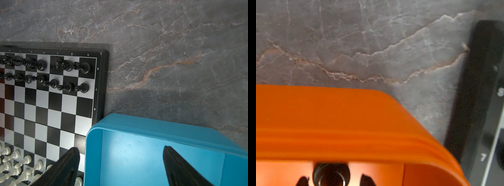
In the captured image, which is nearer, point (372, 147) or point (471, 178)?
point (372, 147)

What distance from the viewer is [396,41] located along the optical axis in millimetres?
115

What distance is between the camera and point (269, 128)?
0.059 m

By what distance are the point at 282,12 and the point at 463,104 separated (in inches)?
4.09

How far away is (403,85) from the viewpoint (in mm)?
122

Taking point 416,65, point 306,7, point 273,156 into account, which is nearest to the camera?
point 273,156

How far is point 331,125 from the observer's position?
0.221 feet

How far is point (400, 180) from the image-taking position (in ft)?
0.432

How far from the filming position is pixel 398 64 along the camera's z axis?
11.8cm

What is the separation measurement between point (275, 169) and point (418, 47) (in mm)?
97

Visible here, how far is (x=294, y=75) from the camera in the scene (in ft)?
0.346

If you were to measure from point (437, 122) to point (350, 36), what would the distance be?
0.217 ft

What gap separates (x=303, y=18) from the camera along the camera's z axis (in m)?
0.099

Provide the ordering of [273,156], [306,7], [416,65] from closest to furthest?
[273,156] < [306,7] < [416,65]

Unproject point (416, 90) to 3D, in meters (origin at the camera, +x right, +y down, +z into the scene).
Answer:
(0.019, -0.002, 0.125)

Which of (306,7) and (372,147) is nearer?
(372,147)

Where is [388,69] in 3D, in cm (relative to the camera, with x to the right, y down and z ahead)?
(0.4, -1.2, 11.8)

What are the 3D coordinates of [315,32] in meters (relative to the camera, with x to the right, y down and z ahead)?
(-0.033, -0.029, 0.103)

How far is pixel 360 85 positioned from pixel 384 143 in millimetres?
55

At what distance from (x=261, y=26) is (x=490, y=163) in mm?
132

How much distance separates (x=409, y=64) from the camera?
0.120 metres

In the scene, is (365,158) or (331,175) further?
(331,175)
